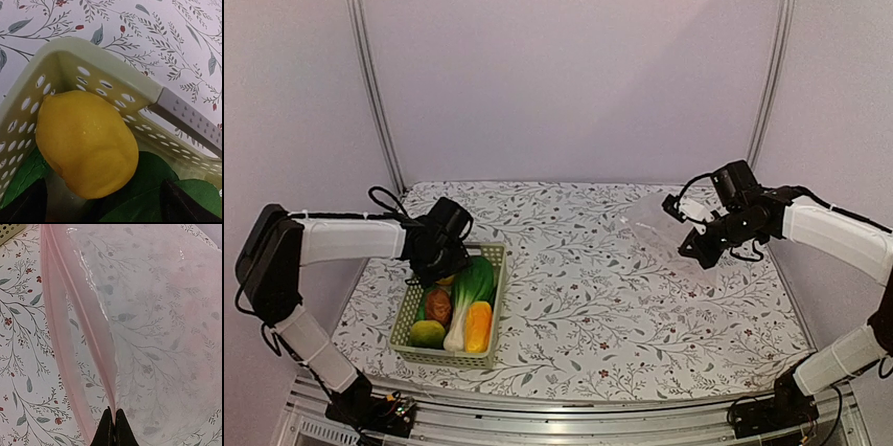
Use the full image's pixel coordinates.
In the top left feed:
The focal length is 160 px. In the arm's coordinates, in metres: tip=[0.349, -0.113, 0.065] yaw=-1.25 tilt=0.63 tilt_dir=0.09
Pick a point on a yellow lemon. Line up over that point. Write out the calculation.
Yellow lemon: pixel (88, 144)
Going straight down, the gripper lands at: (103, 187)
Error right in the picture ~ -0.010 m
Error up in the picture ~ 0.030 m
Picture right, in the arm's axes = (cos(yaw), sin(yaw)) = (cos(-1.25), sin(-1.25)) = (0.315, -0.949)
Picture up, in the arm's axes = (-sin(yaw), cos(yaw)) = (0.949, 0.315)
Move = error right * picture right + error up * picture up = -0.010 * (0.315, -0.949) + 0.030 * (0.949, 0.315) = (0.025, 0.019) m
New position = tip + move = (0.349, -0.113) + (0.025, 0.019) = (0.374, -0.094) m
Distance to move = sqrt(0.025**2 + 0.019**2) = 0.031 m
Already lined up (within 0.02 m)? 0.031 >= 0.02, so no
